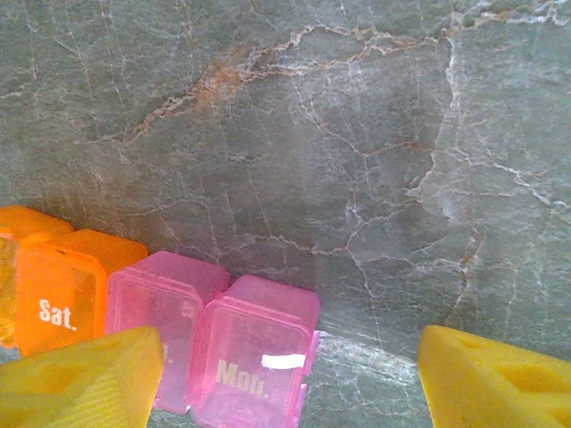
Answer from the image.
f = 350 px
Query: Work out whether the spot at x=375, y=34 or the spot at x=116, y=193 is the more distant one.
Result: the spot at x=116, y=193
Query: Work out whether the spot at x=221, y=349 or the spot at x=171, y=228 is the more distant one.
Result: the spot at x=171, y=228
Query: Give me the range from the camera to the spot at x=183, y=79.
Result: 4.0 inches
Query: Could you work out the distance between the spot at x=221, y=349 and the spot at x=188, y=395?
Result: 0.8 inches
